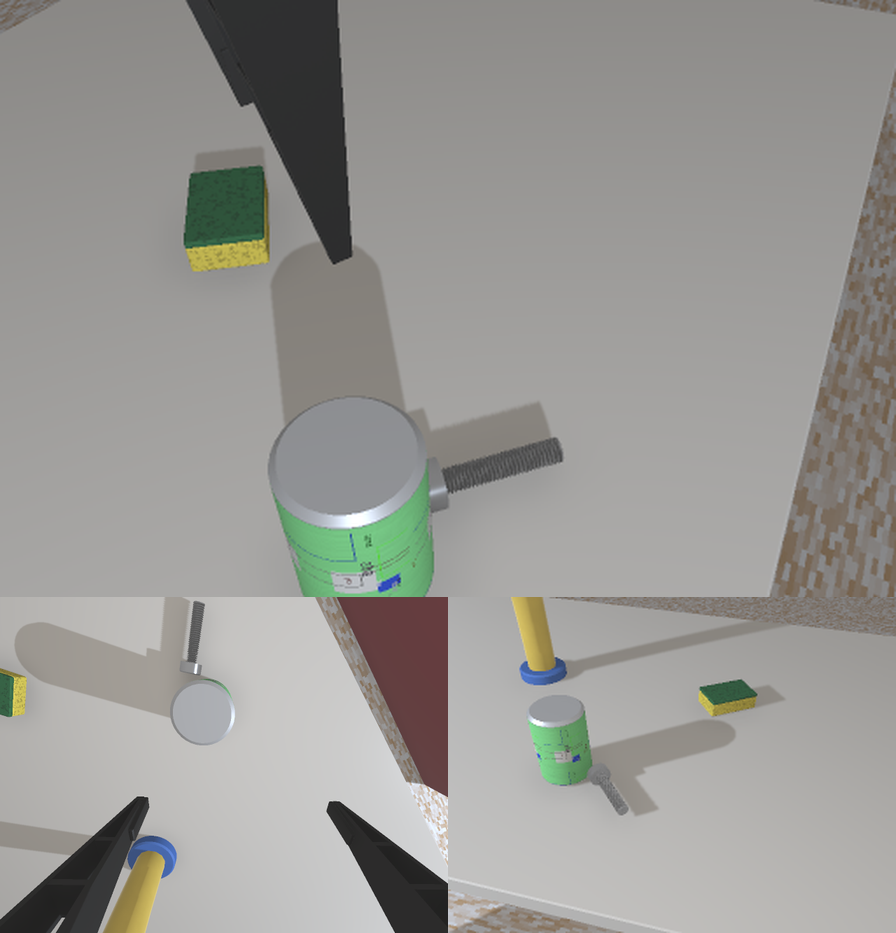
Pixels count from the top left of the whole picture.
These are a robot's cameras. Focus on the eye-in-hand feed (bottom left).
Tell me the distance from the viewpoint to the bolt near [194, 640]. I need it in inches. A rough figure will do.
13 inches.
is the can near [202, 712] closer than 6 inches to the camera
No.
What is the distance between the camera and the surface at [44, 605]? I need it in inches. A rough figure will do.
13 inches.
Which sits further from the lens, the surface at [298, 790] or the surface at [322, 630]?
The surface at [298, 790].
